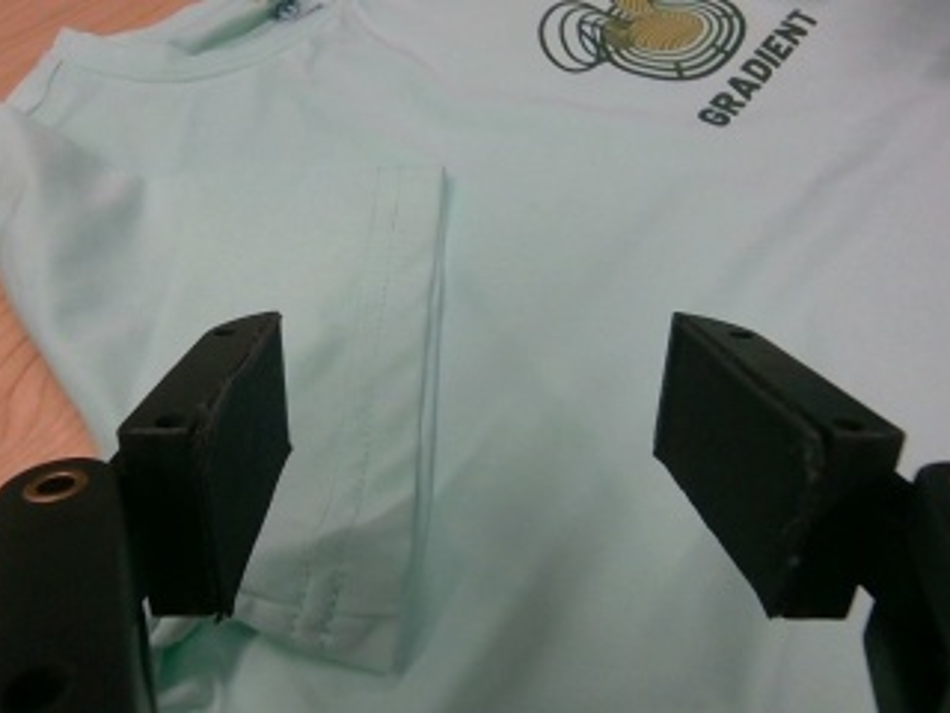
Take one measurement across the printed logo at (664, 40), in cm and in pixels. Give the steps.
Physical size ≈ 6.5 cm
Opposite edges: (541, 40), (740, 40)
Apparent size = 740 − 541 = 199 px
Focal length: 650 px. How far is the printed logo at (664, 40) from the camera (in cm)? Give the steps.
Distance = focal length × physical size ÷ apparent size = 650 × 6.5 ÷ 199 = 21.2 cm
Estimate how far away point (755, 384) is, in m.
0.079
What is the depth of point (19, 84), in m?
0.202
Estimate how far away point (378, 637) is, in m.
0.126
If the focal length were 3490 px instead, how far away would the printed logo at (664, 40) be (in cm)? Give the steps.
Distance = focal length × physical size ÷ apparent size = 3490 × 6.5 ÷ 199 = 114.0 cm
